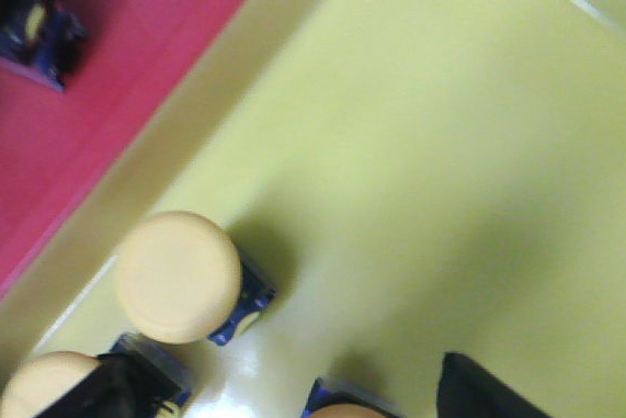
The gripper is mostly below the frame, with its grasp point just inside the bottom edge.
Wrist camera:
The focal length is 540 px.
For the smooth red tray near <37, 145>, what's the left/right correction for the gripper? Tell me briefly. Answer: Around 4.5 inches to the left.
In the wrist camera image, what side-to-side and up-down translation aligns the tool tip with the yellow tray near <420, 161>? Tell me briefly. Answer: Slide 2.1 inches to the right and 1.0 inches up.
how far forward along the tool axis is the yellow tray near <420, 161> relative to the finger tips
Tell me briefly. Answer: 5.0 inches ahead.
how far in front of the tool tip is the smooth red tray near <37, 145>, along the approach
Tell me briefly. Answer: Approx. 5.9 inches.
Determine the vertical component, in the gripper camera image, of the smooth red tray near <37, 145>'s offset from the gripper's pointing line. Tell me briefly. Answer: I'd say 1.1 inches up.
